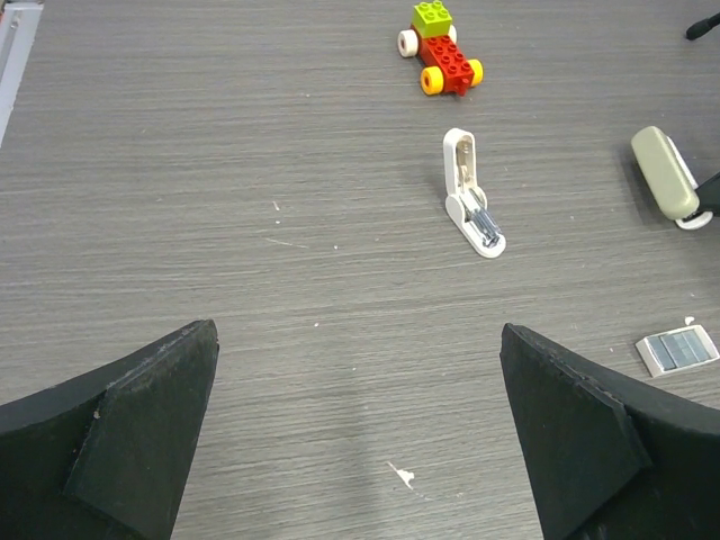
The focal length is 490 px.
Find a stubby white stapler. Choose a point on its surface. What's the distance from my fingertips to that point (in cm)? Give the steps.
Where the fingertips would meet: at (356, 330), depth ≈ 14.9 cm
Stubby white stapler: at (467, 213), depth ≈ 42.5 cm
Forward = object depth − fingertip depth = 42.5 − 14.9 = 27.6 cm
Right of the fingertips ≈ 9.1 cm
Down from the fingertips ≈ -6.9 cm
Straight-line distance = √(forward² + right² + down²) = √(27.6² + 9.1² + (-6.9)²) = 29.9 cm
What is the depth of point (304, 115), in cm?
48.5
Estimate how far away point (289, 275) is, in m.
0.397
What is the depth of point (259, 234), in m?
0.413
